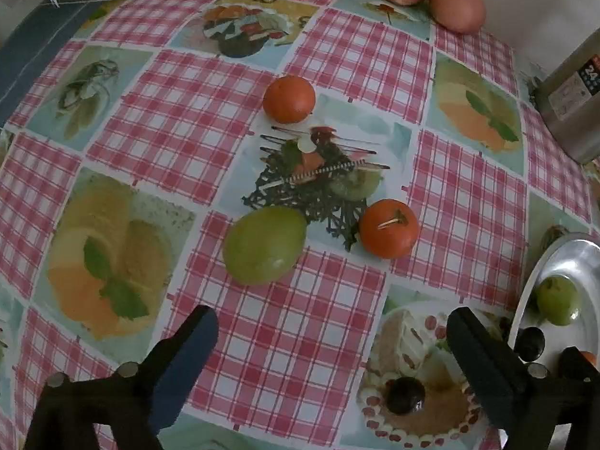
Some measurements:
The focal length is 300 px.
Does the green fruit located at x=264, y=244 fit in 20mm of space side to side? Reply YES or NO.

NO

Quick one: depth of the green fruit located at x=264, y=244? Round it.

6in

